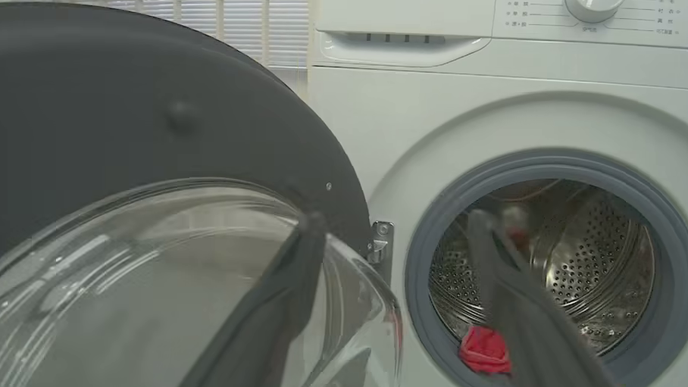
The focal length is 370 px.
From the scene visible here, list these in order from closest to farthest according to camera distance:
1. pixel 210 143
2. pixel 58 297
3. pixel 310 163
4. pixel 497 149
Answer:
pixel 58 297
pixel 210 143
pixel 310 163
pixel 497 149

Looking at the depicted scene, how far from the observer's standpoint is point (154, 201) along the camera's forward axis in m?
0.211

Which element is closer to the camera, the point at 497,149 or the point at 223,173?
the point at 223,173

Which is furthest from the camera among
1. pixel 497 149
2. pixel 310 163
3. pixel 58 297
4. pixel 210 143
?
pixel 497 149

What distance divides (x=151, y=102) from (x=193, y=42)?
4.3 cm

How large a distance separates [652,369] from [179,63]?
56.2 cm

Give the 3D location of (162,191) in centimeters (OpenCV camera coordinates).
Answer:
(-9.7, -0.1, 21.3)

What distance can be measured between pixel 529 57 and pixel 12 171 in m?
0.409

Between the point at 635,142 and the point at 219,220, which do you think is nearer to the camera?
the point at 219,220

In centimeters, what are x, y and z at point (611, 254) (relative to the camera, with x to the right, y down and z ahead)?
(52.8, 12.3, 65.9)

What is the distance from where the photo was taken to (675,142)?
337 mm

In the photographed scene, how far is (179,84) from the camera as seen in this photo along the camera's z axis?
0.693 ft

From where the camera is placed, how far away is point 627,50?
32.9cm

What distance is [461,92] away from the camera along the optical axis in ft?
1.289

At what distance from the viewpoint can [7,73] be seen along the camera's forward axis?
158mm

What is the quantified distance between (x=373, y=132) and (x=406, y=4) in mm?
146

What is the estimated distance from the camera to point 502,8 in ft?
1.200

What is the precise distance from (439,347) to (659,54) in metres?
0.422

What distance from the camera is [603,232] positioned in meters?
0.659

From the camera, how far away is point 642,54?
0.324m

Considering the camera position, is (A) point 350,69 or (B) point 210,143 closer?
(B) point 210,143

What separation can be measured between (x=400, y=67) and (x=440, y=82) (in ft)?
0.163

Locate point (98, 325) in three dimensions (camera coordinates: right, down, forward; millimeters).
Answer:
(-118, 64, 191)
